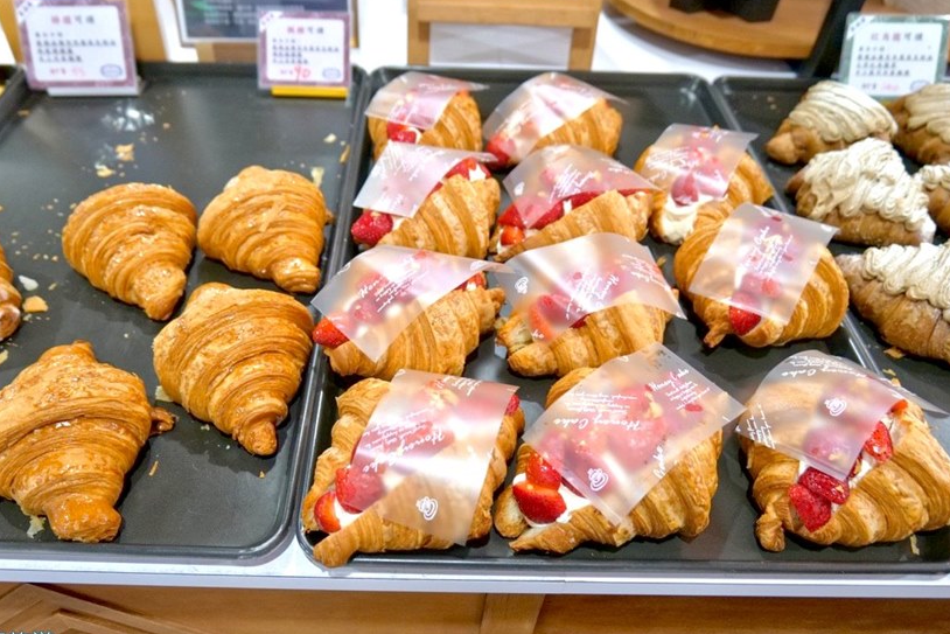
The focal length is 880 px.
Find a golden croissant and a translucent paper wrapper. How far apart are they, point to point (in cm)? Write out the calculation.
Golden croissant: at (370, 520), depth ≈ 47.6 cm
Translucent paper wrapper: at (630, 427), depth ≈ 50.1 cm
Offset across the image ≈ 15.4 cm
Depth offset = 50.1 - 47.6 = 2.5 cm
Total distance = sqrt(offset across the image^2 + depth offset^2) = sqrt(15.4^2 + 2.5^2) = 15.6 cm
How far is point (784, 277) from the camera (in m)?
0.61
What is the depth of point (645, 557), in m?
0.50
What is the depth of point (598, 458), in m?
0.49
